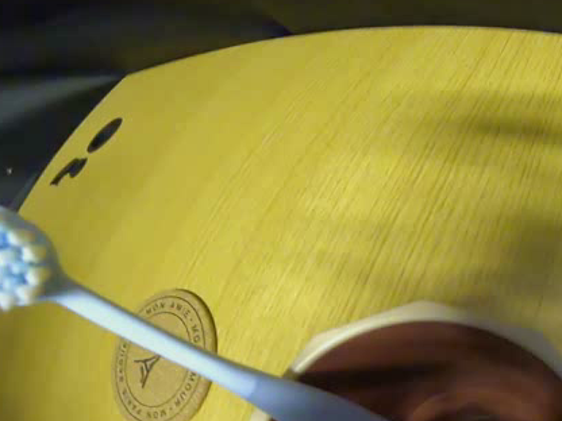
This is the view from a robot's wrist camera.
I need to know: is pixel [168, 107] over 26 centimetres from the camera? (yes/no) yes
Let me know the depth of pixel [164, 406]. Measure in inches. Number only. 8.5
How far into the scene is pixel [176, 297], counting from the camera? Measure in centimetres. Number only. 25.3
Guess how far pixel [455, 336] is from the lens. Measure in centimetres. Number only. 7.6
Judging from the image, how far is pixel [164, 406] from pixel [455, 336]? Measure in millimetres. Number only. 195
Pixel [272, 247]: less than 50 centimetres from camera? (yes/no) yes
